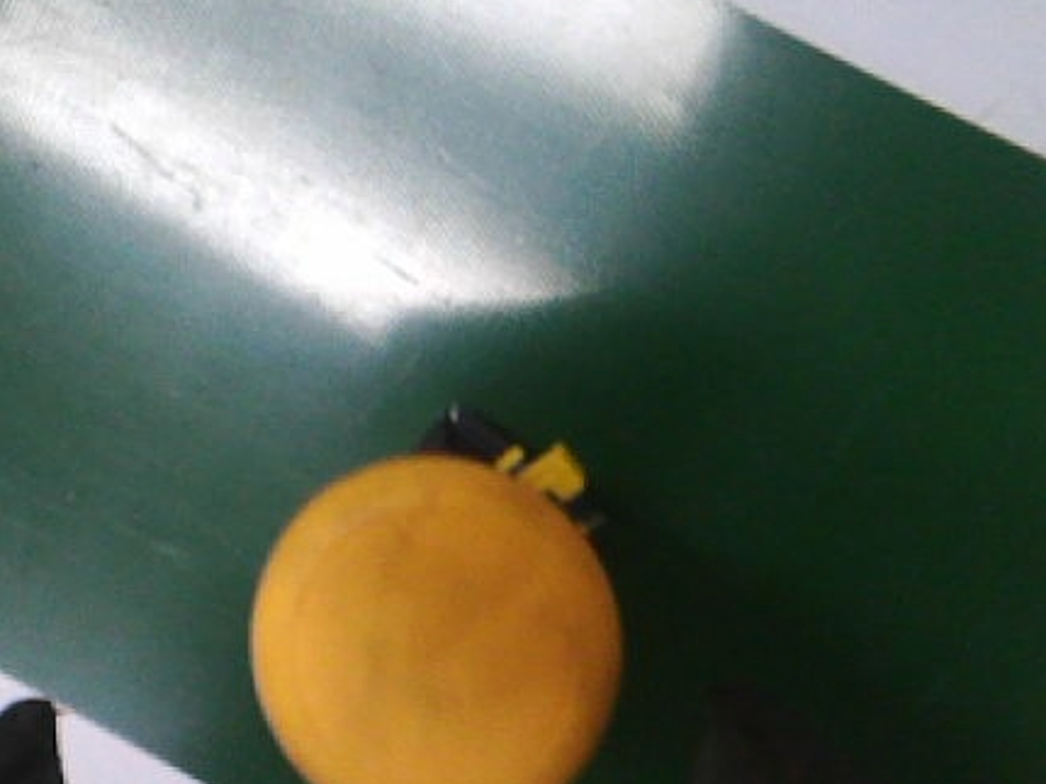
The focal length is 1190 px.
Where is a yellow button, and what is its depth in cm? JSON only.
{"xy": [439, 651], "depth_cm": 12.3}
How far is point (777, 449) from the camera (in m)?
0.186
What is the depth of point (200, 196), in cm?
19.4
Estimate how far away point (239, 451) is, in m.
0.196
